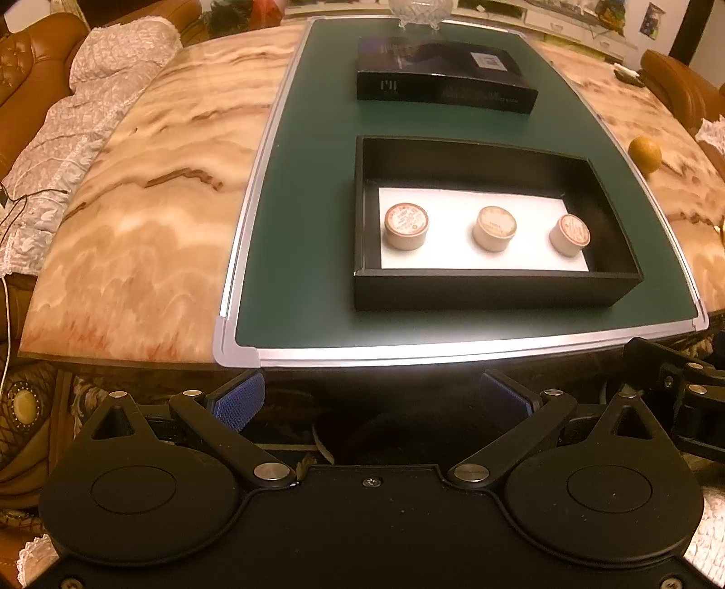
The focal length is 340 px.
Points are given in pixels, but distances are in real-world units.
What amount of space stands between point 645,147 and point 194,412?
63.5cm

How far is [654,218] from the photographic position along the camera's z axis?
35.2cm

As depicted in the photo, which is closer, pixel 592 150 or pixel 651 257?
pixel 651 257

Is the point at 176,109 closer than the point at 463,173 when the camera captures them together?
No

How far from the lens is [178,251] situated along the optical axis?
323 millimetres

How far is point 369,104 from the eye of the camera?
42.7 cm

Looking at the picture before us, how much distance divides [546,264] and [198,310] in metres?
0.341

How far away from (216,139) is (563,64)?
32.51 inches

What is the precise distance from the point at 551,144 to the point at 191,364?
1.715 feet

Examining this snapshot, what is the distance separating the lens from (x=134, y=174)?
38.9 cm

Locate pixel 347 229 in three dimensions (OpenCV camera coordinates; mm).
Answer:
(-22, -60, 322)

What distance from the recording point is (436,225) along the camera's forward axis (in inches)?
12.78

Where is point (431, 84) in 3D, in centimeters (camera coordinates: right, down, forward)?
(8.6, -29.1, 40.8)

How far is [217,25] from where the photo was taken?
4.658ft

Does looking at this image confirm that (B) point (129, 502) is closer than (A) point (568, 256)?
Yes

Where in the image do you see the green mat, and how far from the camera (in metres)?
(309, 190), 0.347 metres

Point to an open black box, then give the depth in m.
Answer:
(494,291), 0.254 m

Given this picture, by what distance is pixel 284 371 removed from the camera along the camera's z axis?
26.2cm

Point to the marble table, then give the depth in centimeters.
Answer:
(135,190), 37.2 centimeters

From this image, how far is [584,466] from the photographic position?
0.175 feet
